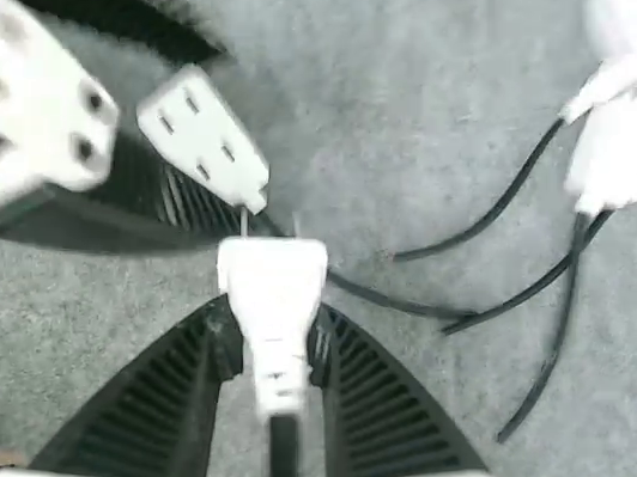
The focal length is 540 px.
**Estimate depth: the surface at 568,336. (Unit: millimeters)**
305 millimeters

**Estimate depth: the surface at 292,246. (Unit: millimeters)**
137 millimeters

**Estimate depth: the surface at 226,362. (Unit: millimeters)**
119 millimeters

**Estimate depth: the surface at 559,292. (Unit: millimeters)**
300 millimeters

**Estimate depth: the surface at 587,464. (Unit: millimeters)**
318 millimeters

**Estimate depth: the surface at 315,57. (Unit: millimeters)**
243 millimeters

